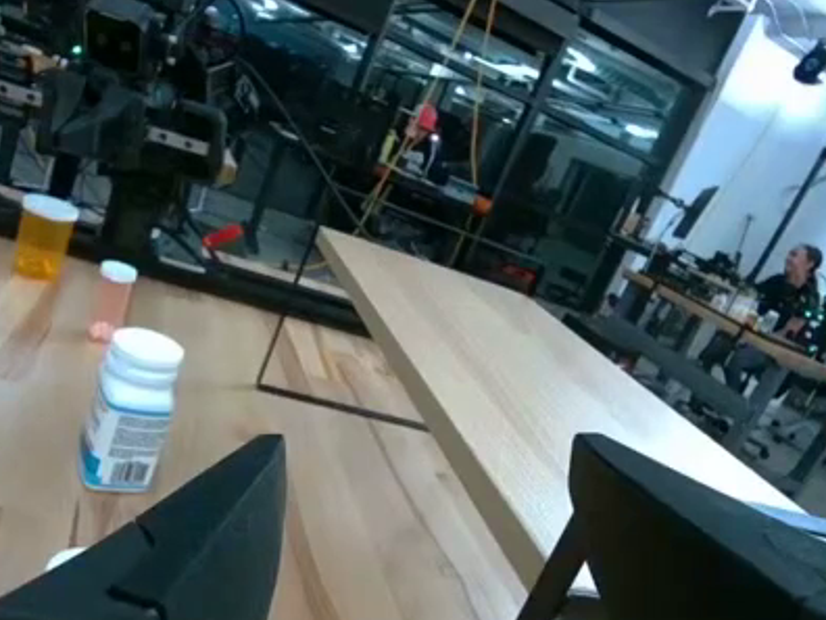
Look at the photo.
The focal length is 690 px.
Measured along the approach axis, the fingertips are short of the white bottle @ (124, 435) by 23.1 centimeters.
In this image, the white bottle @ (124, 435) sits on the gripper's left.
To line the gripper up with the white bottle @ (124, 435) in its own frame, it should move 14.8 centimeters left and 11.0 centimeters down.
